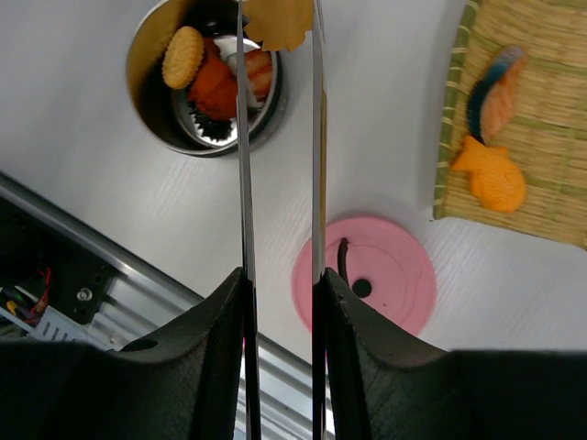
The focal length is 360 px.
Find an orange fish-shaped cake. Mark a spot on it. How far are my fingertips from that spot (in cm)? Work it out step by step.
Where the fingertips would meet: at (284, 272), depth: about 14.9 cm
Orange fish-shaped cake: at (498, 183), depth: about 25.9 cm
Forward = object depth - fingertip depth = 25.9 - 14.9 = 11.0 cm
Right of the fingertips: about 15.2 cm
Down from the fingertips: about -4.9 cm
Straight-line distance = sqrt(forward^2 + right^2 + down^2) = sqrt(11.0^2 + 15.2^2 + (-4.9)^2) = 19.4 cm
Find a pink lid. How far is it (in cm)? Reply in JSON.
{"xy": [390, 270], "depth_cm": 30.4}
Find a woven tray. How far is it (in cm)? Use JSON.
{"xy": [545, 137], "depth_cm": 27.7}
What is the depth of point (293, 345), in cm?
34.2
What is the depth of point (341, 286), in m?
0.119
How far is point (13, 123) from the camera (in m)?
0.360
